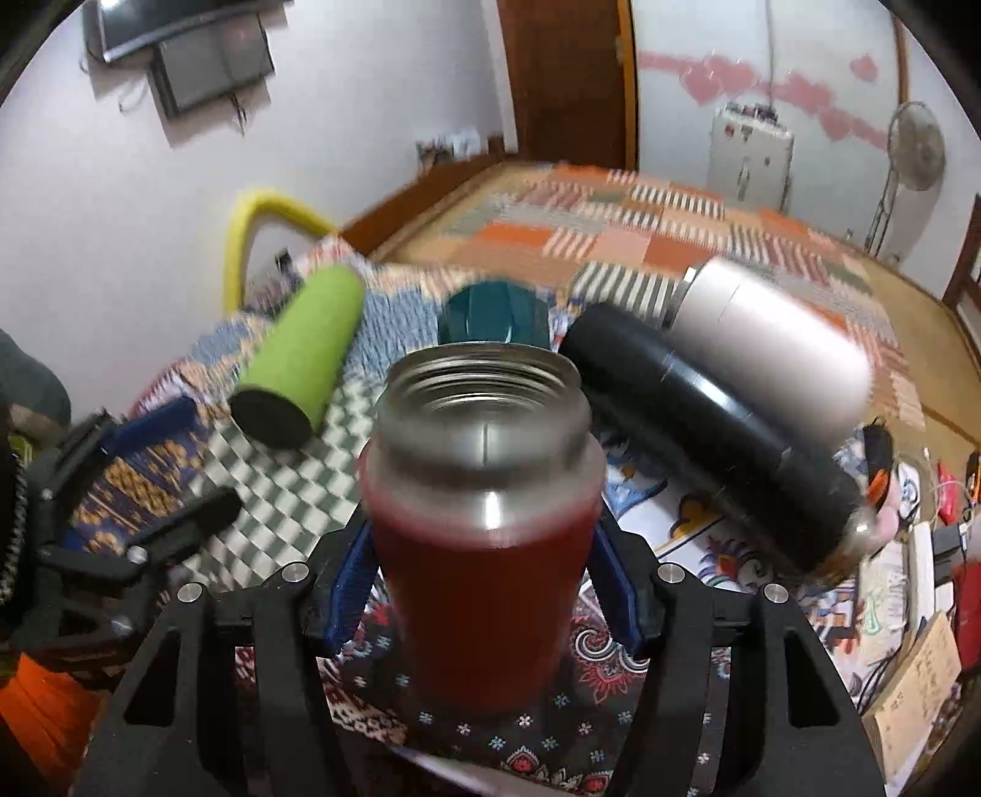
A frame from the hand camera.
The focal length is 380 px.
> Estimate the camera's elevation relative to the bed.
188 millimeters
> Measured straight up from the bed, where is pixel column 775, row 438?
61 millimeters
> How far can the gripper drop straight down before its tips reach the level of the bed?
69 millimeters
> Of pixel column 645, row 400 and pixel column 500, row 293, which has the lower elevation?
pixel column 645, row 400
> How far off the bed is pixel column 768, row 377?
59 millimeters
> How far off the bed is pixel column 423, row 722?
0 millimeters
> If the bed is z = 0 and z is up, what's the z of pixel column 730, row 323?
70 millimeters
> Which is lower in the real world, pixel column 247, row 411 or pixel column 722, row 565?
pixel column 722, row 565
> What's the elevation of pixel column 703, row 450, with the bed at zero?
44 millimeters
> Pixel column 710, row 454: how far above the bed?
45 millimeters
